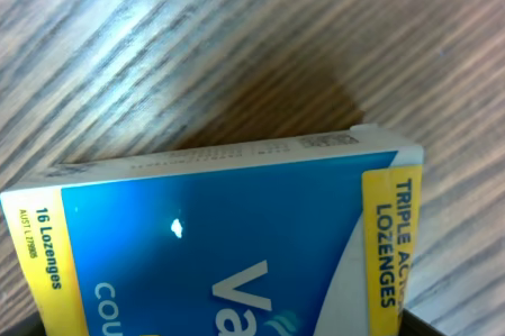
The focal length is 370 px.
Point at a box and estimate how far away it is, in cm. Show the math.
Position in the image: (215, 257)
Endpoints: (18, 257), (412, 257)
Apparent size = 412 - 18 = 394 px
Actual size ≈ 7.3 cm
Depth = focal length × actual size / apparent size = 370 × 7.3 / 394 = 6.9 cm
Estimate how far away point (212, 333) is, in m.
0.07
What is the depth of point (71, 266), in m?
0.07
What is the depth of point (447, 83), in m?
0.09
